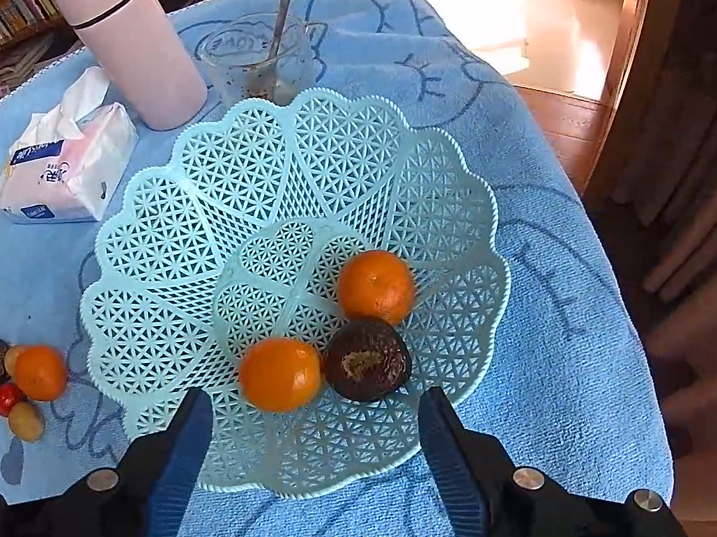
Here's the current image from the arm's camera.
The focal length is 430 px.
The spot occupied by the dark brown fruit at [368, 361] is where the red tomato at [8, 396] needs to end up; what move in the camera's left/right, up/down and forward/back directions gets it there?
right by 240 mm / up by 43 mm / back by 49 mm
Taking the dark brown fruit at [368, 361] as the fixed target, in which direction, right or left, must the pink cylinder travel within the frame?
right
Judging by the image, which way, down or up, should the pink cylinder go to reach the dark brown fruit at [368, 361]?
down
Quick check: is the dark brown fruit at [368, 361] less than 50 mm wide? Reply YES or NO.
YES
